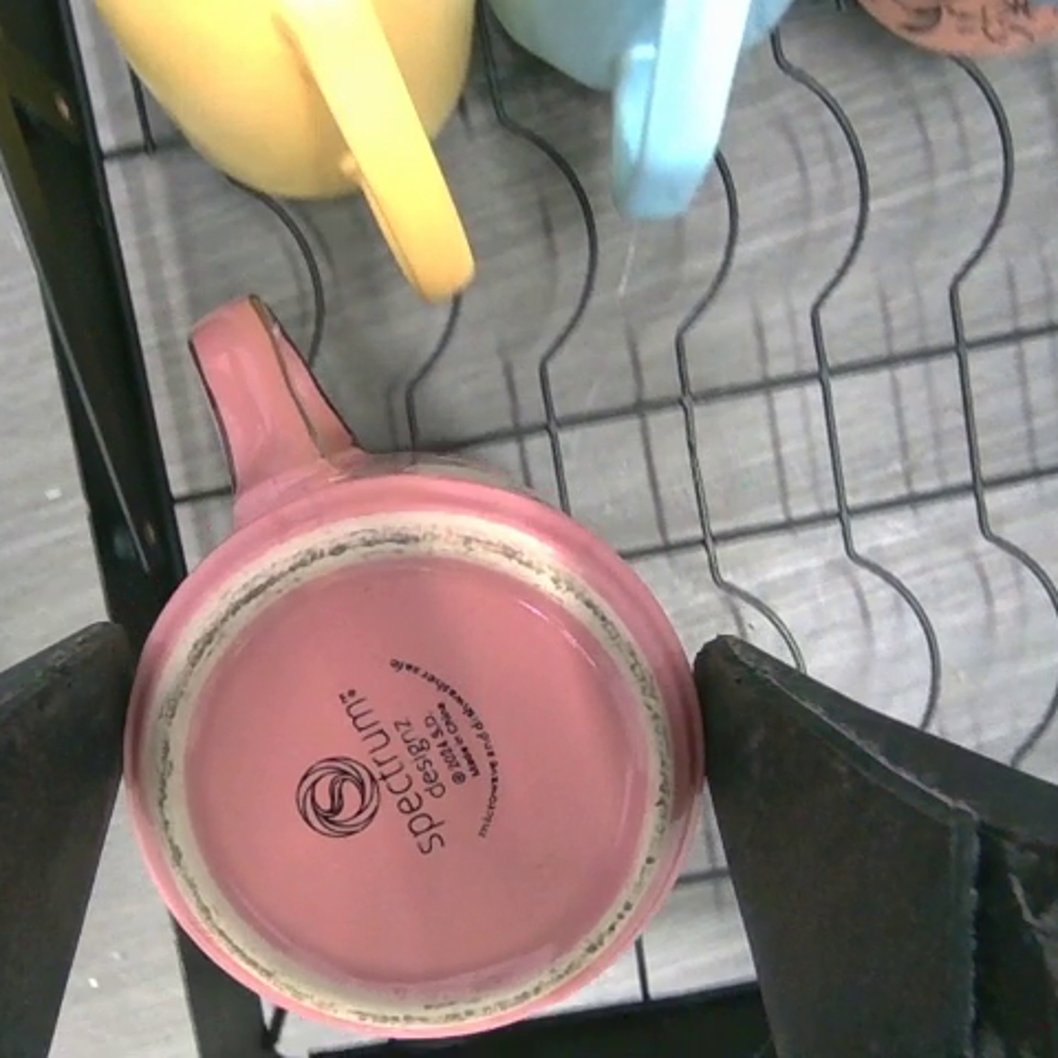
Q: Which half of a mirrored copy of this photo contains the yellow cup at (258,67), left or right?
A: right
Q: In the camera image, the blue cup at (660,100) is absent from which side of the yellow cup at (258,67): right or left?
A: left
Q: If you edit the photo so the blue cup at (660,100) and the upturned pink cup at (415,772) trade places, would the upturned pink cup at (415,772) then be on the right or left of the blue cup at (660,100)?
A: right
